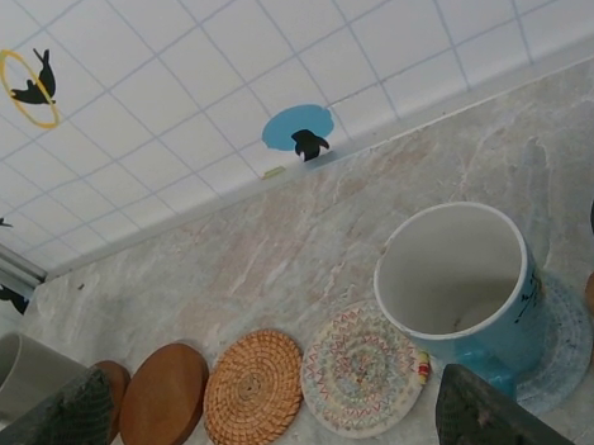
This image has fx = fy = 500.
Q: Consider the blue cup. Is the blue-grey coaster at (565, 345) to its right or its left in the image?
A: right
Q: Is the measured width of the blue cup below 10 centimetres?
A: yep
